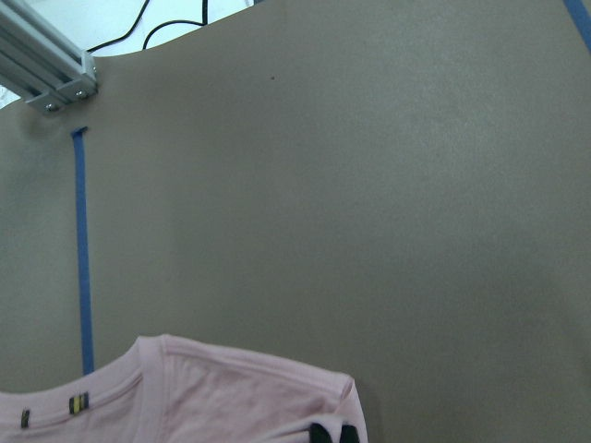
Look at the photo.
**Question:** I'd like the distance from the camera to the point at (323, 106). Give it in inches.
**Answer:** 12.8in

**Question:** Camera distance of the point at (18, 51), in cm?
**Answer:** 32.8cm

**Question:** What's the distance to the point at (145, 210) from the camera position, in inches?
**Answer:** 13.5in

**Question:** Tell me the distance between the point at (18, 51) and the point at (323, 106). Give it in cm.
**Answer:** 23.9cm

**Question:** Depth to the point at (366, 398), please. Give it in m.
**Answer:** 0.259m

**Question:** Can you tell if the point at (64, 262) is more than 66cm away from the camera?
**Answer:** no

